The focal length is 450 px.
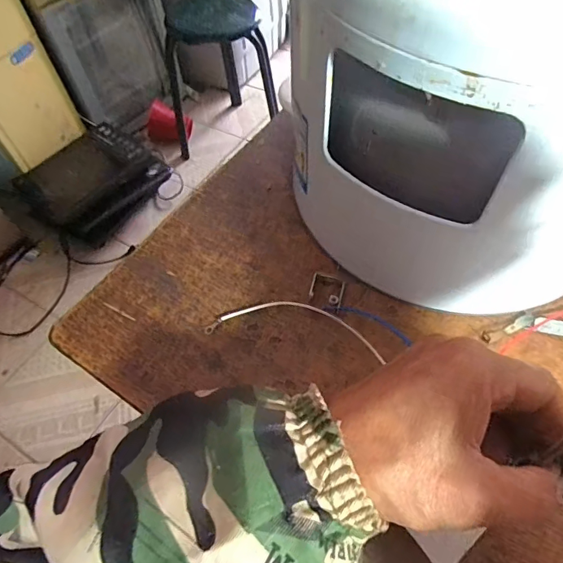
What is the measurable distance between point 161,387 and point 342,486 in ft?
0.486

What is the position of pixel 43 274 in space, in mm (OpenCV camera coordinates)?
(-624, -17, 1183)

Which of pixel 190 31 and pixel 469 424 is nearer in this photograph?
pixel 469 424

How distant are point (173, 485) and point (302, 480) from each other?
5.7 cm

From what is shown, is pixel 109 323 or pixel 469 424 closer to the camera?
pixel 469 424

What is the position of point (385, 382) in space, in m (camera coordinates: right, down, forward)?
(0.049, 0.048, 0.211)

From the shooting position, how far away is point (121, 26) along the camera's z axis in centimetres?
132.1

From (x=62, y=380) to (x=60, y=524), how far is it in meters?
1.078

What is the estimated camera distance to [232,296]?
1.072ft

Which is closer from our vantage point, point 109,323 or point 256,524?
point 256,524

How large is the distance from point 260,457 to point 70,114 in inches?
52.05

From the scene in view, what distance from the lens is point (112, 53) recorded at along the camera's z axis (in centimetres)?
134.3

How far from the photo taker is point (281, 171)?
0.387 m

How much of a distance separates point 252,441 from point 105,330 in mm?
168

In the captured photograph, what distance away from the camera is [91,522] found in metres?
0.195

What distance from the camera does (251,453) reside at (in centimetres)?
18.9

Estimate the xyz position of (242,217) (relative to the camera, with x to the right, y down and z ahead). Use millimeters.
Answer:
(-31, -51, 361)

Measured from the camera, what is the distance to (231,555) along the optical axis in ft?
0.577

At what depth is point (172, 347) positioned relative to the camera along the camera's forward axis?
306 mm

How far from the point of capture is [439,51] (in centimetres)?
17.3

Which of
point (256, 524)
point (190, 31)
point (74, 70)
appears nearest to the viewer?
point (256, 524)

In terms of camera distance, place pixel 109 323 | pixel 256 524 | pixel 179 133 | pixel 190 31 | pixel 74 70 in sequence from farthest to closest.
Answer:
pixel 179 133
pixel 74 70
pixel 190 31
pixel 109 323
pixel 256 524

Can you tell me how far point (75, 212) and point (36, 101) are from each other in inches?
10.78
